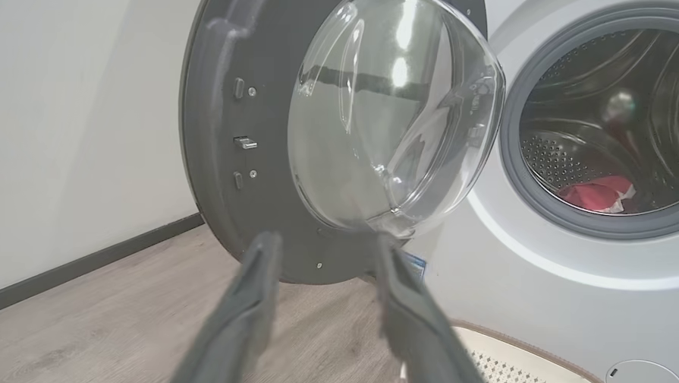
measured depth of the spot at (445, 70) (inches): 19
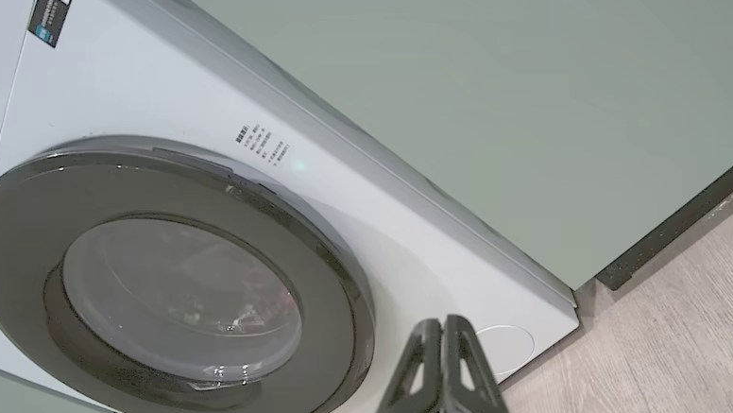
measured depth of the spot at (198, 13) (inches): 19
